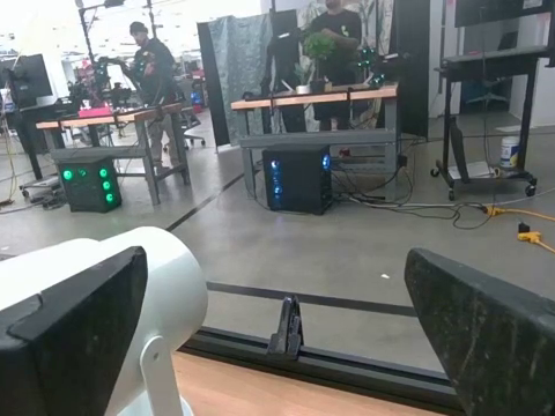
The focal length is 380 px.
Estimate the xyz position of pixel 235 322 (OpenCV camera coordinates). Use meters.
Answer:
(-0.197, 0.530, 1.712)

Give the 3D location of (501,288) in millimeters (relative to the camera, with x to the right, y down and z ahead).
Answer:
(48, 17, 85)

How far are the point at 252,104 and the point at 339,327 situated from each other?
1718 mm

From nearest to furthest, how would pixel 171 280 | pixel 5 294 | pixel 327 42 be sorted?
pixel 5 294 → pixel 171 280 → pixel 327 42

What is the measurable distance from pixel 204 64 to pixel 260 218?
2380mm

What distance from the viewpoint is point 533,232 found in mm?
2247

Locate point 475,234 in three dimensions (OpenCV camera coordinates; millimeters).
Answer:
(1191, 157, 2348)

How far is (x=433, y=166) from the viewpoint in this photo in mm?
3525

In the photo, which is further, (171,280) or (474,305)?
(171,280)

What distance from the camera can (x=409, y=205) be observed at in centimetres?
279.4

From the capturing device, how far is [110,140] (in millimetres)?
3377

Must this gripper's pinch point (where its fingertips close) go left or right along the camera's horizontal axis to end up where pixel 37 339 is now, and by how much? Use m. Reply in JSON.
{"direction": "left", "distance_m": 0.038}

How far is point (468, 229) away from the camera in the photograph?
2402mm

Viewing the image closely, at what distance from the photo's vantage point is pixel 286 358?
1.040ft

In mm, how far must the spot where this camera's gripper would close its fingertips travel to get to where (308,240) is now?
2336

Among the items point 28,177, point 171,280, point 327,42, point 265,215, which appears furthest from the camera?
point 28,177

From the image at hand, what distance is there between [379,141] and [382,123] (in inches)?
12.89

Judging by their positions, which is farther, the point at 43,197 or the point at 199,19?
the point at 199,19

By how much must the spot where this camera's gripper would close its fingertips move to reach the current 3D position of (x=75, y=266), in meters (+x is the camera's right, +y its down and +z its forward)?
(-0.103, 0.011, 0.070)

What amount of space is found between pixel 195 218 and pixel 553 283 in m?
2.220

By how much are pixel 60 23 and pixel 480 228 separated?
4295 millimetres

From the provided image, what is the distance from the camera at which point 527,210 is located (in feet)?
8.396

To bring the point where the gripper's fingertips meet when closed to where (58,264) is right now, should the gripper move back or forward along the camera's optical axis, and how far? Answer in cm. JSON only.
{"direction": "forward", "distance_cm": 6.8}

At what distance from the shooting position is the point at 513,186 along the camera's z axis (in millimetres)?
2956

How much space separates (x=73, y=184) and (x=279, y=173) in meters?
1.862

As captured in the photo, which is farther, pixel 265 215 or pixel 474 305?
pixel 265 215

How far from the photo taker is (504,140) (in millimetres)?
3140
